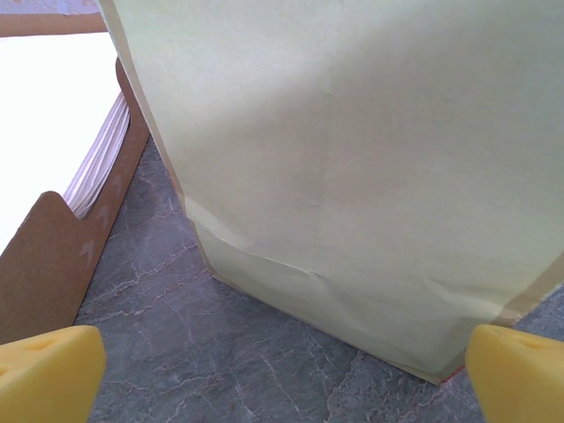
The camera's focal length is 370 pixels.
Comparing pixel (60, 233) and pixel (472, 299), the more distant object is pixel (60, 233).
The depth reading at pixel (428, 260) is 3 inches.
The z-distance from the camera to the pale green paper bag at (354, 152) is 3 inches.
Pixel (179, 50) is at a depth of 3 inches.
